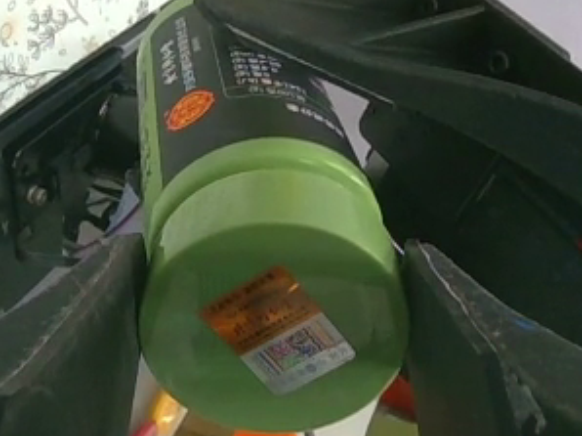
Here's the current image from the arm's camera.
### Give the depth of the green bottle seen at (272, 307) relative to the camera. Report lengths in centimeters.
Maybe 13.4 centimeters.

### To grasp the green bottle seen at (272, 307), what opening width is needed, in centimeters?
Maybe 4.5 centimeters.

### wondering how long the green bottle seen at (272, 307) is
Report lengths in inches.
Somewhere around 3.3 inches.

